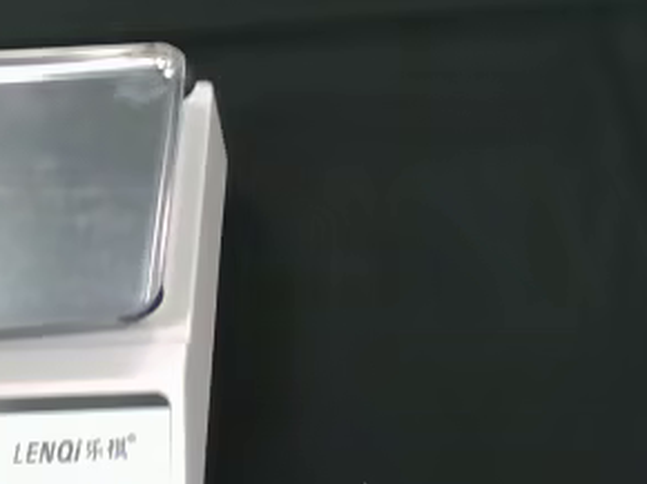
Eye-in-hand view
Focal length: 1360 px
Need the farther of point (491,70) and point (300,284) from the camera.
Point (491,70).
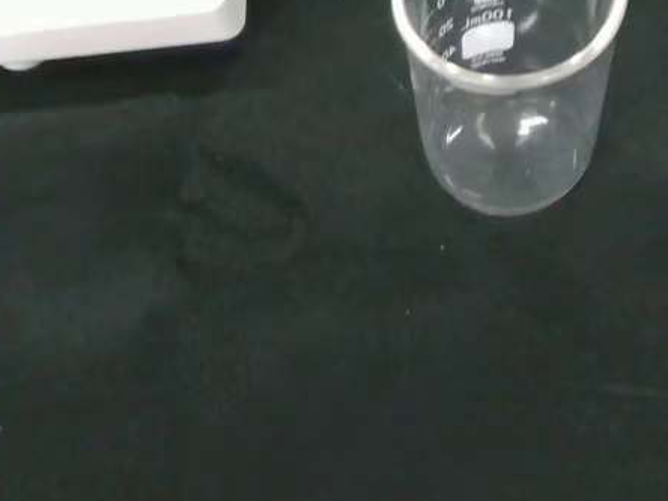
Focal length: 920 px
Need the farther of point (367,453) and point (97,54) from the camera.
Point (97,54).
